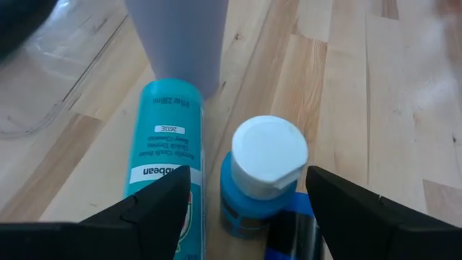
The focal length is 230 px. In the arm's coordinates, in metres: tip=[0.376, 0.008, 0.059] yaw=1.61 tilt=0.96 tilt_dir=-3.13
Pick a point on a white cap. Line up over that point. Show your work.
White cap: at (270, 147)
Going straight down, the gripper lands at: (254, 173)
Gap right in the image ≈ 0.002 m
Gap up in the image ≈ -0.005 m (as if seen from straight overhead; perspective puts the point's pixel above the landing spot)
Image right, in the arm's axes = (cos(yaw), sin(yaw)) = (cos(1.61), sin(1.61)) = (-0.039, 0.999)
Image up, in the arm's axes = (-sin(yaw), cos(yaw)) = (-0.999, -0.039)
Move = gap right * image right + gap up * image up = 0.002 * (-0.039, 0.999) + (-0.005) * (-0.999, -0.039) = (0.005, 0.002) m
Goal = tip + move = (0.376, 0.008) + (0.005, 0.002) = (0.381, 0.010) m
Length of the move = sqrt(0.005^2 + 0.002^2) = 0.005 m
Lined up before the move (within 0.02 m)? 0.005 < 0.02, so yes
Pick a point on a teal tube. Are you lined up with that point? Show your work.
Teal tube: at (167, 136)
Going straight down, the gripper lands at: (254, 173)
Gap right in the image ≈ -0.049 m
Gap up in the image ≈ 0.031 m
Image right, in the arm's axes = (cos(yaw), sin(yaw)) = (cos(1.61), sin(1.61)) = (-0.039, 0.999)
Image up, in the arm's axes = (-sin(yaw), cos(yaw)) = (-0.999, -0.039)
Move = gap right * image right + gap up * image up = -0.049 * (-0.039, 0.999) + 0.031 * (-0.999, -0.039) = (-0.029, -0.050) m
Goal = tip + move = (0.376, 0.008) + (-0.029, -0.050) = (0.347, -0.042) m
Length of the move = sqrt((-0.029)^2 + (-0.050)^2) = 0.058 m
Lined up (within 0.02 m)? 0.058 >= 0.02, so no
